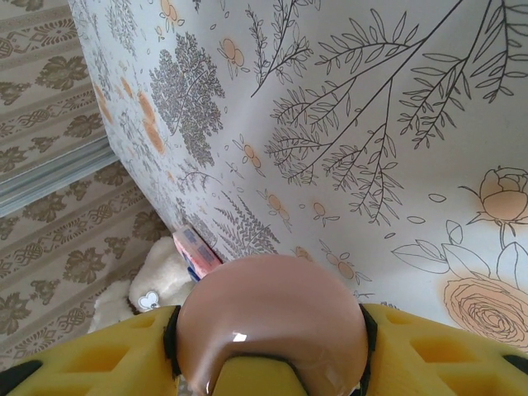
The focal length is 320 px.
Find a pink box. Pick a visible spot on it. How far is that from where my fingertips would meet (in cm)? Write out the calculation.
Where the fingertips would meet: pixel (270, 320), depth ≈ 9.3 cm
Pink box: pixel (202, 260), depth ≈ 40.2 cm
Ahead = object depth - fingertip depth = 40.2 - 9.3 = 30.9 cm
Right of the fingertips ≈ -8.1 cm
Down from the fingertips ≈ 4.2 cm
Distance = sqrt(ahead^2 + right^2 + down^2) = sqrt(30.9^2 + (-8.1)^2 + 4.2^2) = 32.2 cm
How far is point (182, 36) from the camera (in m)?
0.189
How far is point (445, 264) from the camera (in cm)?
12.7
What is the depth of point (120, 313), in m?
0.494
